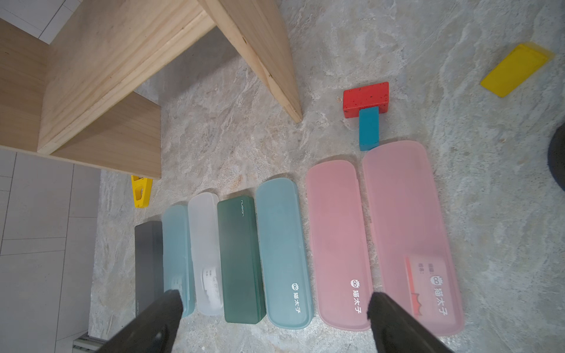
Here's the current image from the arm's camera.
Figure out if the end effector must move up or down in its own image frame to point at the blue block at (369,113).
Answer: Up
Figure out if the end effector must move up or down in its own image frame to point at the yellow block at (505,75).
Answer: Up
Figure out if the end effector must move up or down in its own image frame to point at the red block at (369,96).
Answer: Up
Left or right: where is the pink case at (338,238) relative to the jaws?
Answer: Right
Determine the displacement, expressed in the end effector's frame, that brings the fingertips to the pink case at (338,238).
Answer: 3.7 inches right, 4.4 inches down, 6.7 inches forward
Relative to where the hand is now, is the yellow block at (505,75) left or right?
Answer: Right
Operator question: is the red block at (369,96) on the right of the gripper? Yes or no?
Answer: Yes
